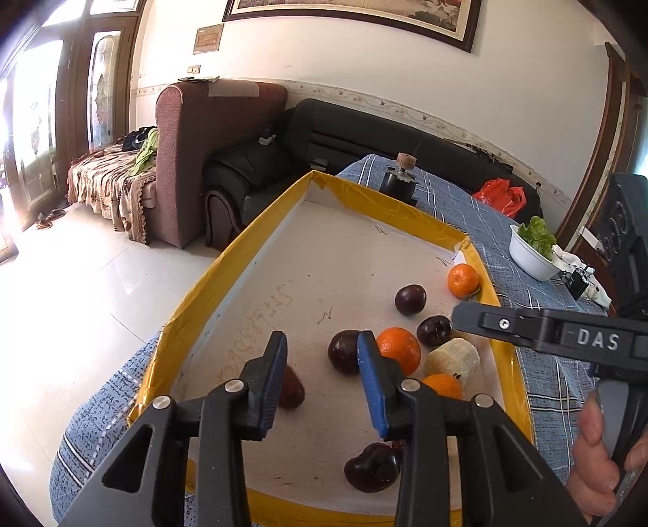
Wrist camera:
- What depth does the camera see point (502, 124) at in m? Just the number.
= 1.147
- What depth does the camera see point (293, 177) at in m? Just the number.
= 1.388
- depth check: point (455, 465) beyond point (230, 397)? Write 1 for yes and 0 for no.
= 1
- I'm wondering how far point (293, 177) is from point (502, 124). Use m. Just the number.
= 1.508
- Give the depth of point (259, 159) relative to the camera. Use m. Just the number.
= 1.174
